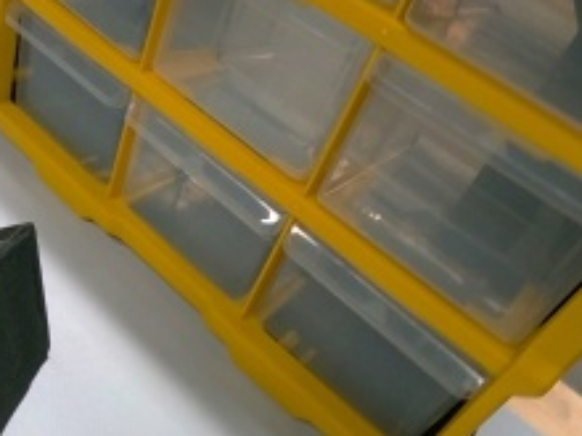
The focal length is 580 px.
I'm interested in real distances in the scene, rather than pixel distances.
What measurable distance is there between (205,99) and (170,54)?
0.032 m

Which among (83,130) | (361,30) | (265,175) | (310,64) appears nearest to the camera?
(361,30)

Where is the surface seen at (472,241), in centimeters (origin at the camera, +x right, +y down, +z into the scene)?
(7.7, 1.0, 24.7)

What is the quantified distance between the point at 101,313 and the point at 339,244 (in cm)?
15.2

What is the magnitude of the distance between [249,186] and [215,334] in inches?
4.18

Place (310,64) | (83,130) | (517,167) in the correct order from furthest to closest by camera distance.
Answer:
1. (83,130)
2. (310,64)
3. (517,167)

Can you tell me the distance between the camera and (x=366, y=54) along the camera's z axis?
9.63 inches

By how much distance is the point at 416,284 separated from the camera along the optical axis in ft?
0.870

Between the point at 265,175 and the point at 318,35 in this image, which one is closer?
the point at 318,35

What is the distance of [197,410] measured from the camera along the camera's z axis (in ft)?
1.016

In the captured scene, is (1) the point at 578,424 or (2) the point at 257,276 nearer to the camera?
(2) the point at 257,276

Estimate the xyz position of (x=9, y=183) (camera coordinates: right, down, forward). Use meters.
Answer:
(-0.192, -0.024, 0.384)

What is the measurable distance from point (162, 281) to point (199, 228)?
5.2 cm

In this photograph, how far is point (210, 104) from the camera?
30.4 centimetres

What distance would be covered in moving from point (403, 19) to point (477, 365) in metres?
0.154

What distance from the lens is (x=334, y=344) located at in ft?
1.025

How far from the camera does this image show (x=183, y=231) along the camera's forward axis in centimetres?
35.3

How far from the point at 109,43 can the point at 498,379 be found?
271mm

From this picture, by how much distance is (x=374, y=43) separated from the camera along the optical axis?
0.788 feet

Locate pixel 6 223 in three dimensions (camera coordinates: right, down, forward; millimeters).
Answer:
(-181, 3, 358)

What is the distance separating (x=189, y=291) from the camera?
0.351 meters

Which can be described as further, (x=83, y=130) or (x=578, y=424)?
(x=578, y=424)

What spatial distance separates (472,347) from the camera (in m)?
0.255
